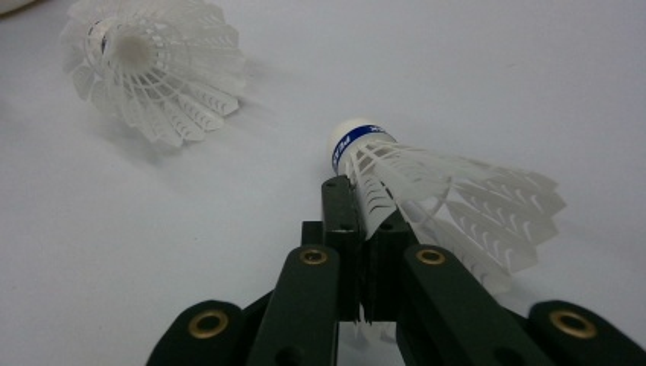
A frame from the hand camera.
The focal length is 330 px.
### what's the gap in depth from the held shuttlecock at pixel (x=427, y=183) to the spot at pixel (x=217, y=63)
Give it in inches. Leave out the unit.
3.1

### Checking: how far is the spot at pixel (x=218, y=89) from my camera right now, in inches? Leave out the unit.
7.0

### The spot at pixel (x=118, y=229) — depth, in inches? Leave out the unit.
5.3

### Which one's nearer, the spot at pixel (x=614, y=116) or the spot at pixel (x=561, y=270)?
spot at pixel (x=561, y=270)

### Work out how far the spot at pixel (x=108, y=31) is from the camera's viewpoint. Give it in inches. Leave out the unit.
6.3

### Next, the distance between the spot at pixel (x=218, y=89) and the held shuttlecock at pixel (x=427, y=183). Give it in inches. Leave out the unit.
5.1

